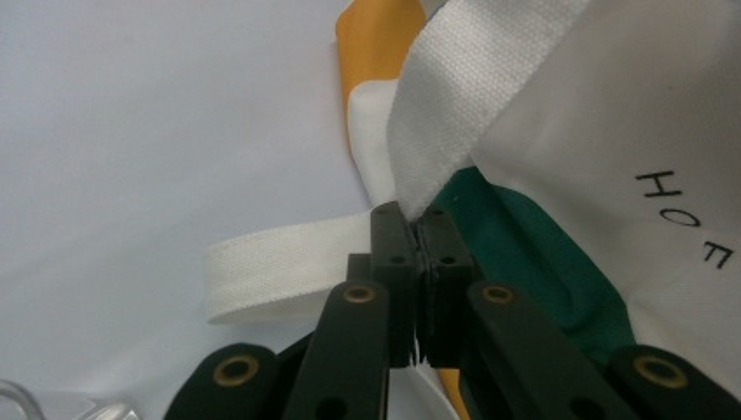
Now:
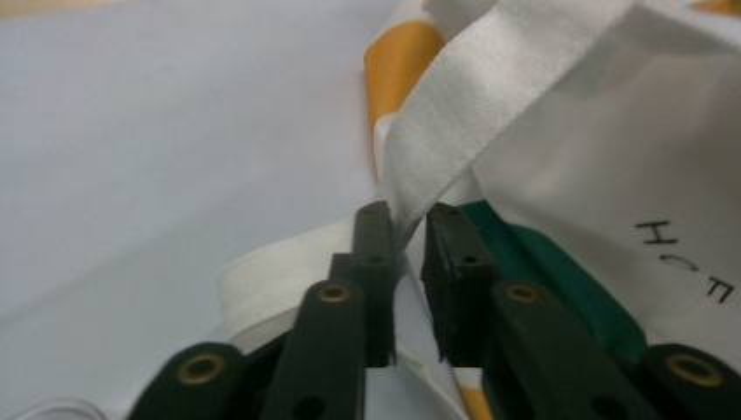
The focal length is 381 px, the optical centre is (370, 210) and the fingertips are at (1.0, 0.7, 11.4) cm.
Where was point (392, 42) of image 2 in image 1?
[364, 8]
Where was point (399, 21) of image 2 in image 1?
out of view
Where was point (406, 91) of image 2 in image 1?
[380, 60]
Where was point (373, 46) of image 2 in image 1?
[344, 13]
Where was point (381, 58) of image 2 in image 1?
[353, 26]
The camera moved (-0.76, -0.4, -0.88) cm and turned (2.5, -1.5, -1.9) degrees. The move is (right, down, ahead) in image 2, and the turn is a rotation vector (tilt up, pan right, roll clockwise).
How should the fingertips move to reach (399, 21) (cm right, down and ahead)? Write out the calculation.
Same point in image 1: out of view, so can't triangulate
Estimated depth ≈ 22.4 cm
Right of the camera = (x − centre x) × depth / focal length = (399 − 370) × 22.4 / 381 = 1.7 cm
Down from the camera = (y − centre y) × depth / focal length = (21 − 210) × 22.4 / 381 = -11.1 cm
From the fingertips = (right, down, depth) − fingertips = (1.7, -11.1, 22.4) − (1.0, 0.7, 11.4) = (0.7, -11.8, 11.0) cm
Between the fingers? no
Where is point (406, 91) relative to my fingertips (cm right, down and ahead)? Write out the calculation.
Same point in image 1: (380, 60)
Lens distortion: small
Corrected for the turn = (380, 60) rotated by (-2.5, 1.5, 1.9) degrees = (394, 79)
Disparity in x = 394 − 406 = -12 px
Pixels from centre = 394 − 370 = 24 px
Depth = (focal length × move right − pixels from centre × move ahead) / disparity = (381 × (-0.76) − 24 × (-0.88)) / (-12) = (-289.56 − (-21.12)) / (-12) = -268.44 / (-12) = 22.4 cm
Right of the camera = (x − centre x) × depth / focal length = (406 − 370) × 22.4 / 381 = 2.1 cm
Down from the camera = (y − centre y) × depth / focal length = (91 − 210) × 22.4 / 381 = -7.0 cm
From the fingertips = (right, down, depth) − fingertips = (2.1, -7.0, 22.4) − (1.0, 0.7, 11.4) = (1.1, -7.7, 11.0) cm
Between the fingers? no
